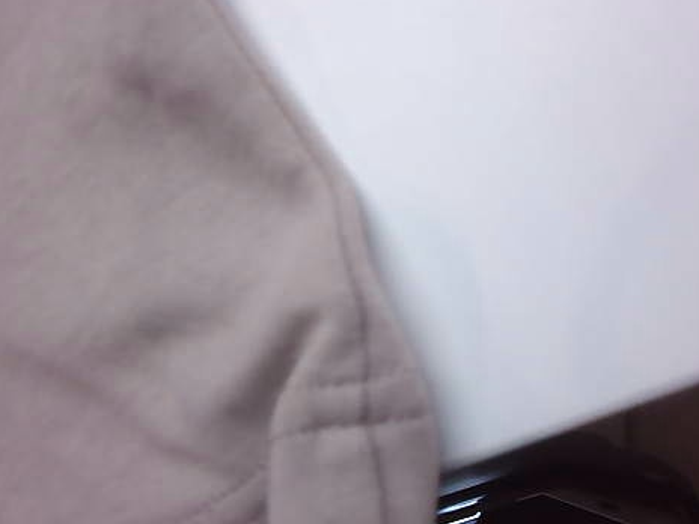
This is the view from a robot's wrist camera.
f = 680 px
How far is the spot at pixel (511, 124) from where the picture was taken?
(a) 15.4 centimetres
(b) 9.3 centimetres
(b) 9.3 centimetres
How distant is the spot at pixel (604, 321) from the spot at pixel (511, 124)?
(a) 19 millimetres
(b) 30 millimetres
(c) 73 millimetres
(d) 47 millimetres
(b) 30 millimetres
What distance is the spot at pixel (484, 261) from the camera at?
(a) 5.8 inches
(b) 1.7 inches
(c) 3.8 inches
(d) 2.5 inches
(c) 3.8 inches
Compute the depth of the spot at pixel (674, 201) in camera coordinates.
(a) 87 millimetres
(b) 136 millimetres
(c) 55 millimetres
(a) 87 millimetres
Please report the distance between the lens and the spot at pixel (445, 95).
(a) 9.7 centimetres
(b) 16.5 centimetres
(a) 9.7 centimetres
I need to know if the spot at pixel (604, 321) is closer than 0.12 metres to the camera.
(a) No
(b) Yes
(b) Yes
